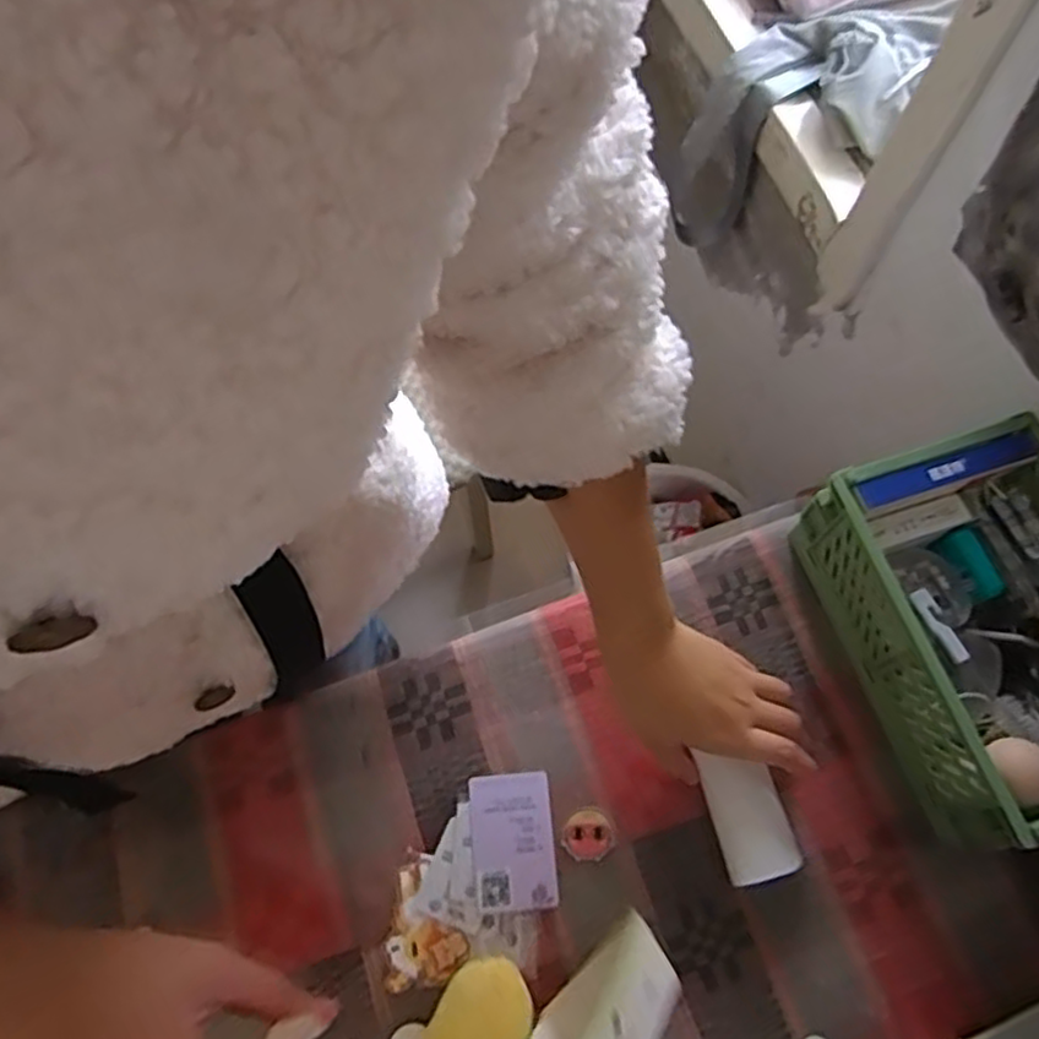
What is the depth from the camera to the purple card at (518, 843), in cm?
53.5
